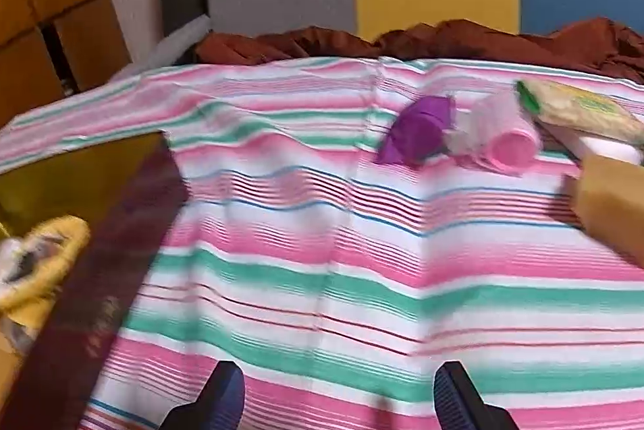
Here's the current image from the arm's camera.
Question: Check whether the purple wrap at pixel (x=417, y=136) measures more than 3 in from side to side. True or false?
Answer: False.

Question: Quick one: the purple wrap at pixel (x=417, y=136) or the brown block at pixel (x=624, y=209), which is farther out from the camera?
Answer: The purple wrap.

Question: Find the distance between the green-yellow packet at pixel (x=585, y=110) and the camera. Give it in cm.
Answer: Approx. 22.5 cm.

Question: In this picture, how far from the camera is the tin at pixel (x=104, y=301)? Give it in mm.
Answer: Approx. 179 mm.

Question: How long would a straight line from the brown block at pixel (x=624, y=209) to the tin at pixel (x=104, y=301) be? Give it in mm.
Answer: Approx. 272 mm.

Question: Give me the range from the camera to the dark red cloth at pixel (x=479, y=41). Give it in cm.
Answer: Approx. 39.5 cm.

